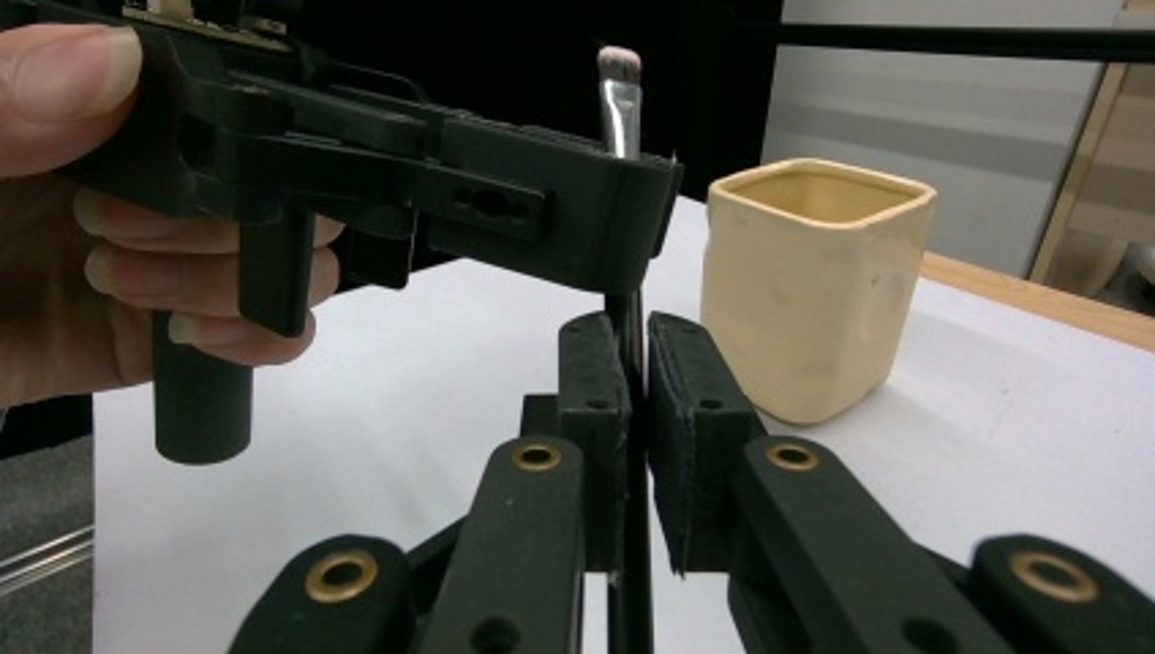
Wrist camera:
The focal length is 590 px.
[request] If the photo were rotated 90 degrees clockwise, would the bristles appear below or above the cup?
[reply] above
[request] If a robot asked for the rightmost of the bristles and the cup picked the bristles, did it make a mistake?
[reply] yes
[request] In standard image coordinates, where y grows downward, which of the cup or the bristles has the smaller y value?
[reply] the bristles
